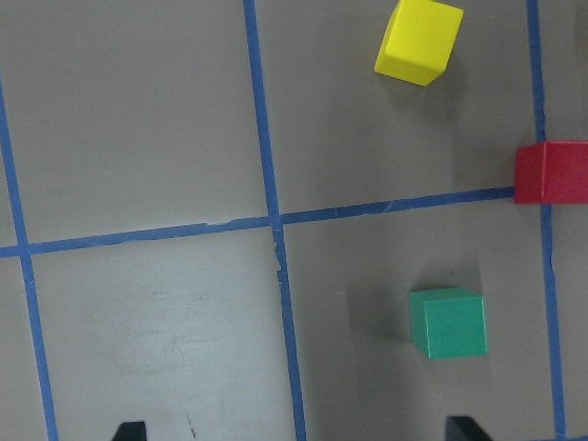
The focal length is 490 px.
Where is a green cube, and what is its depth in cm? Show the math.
Pixel: (446, 316)
Edge pixels: (412, 325), (485, 320)
Size in the image = sqrt((485 - 412)^2 + (325 - 320)^2) = 73 px
Actual size ≈ 6.1 cm
Distance = focal length * actual size / size in the image = 490 * 6.1 / 73 = 40.9 cm
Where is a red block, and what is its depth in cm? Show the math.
Pixel: (551, 168)
Edge pixels: (551, 141), (551, 202)
Size in the image = 202 - 141 = 61 px
Actual size ≈ 4.8 cm
Distance = focal length * actual size / size in the image = 490 * 4.8 / 61 = 38.6 cm
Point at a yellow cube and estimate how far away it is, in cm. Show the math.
Pixel: (423, 26)
Edge pixels: (386, 30), (451, 50)
Size in the image = sqrt((451 - 386)^2 + (50 - 30)^2) = 68 px
Actual size ≈ 5.3 cm
Distance = focal length * actual size / size in the image = 490 * 5.3 / 68 = 38.2 cm
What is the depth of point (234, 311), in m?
0.461
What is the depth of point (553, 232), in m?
0.441
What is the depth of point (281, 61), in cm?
43.8
